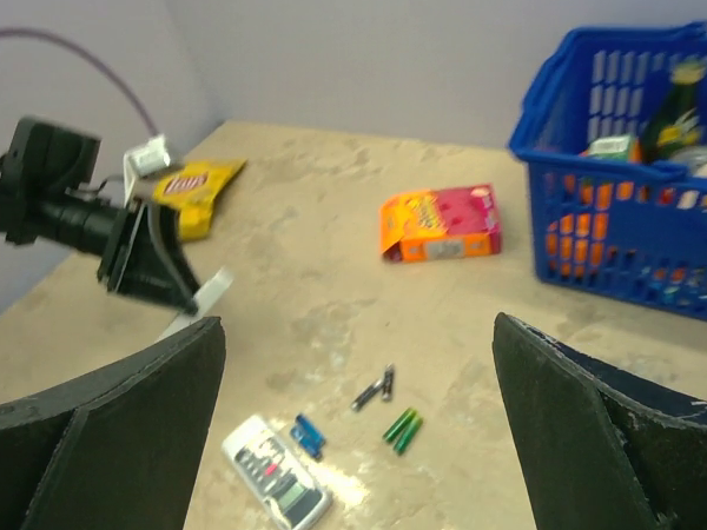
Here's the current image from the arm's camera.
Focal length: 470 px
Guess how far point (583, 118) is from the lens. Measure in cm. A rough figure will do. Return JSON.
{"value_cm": 62}
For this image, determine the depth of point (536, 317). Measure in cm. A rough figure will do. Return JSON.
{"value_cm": 54}
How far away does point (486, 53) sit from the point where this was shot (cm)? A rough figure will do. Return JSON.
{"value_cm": 68}
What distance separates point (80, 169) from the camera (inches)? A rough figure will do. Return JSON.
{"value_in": 18}
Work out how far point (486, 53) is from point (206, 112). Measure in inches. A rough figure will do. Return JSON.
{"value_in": 26}
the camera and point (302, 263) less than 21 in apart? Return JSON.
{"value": false}
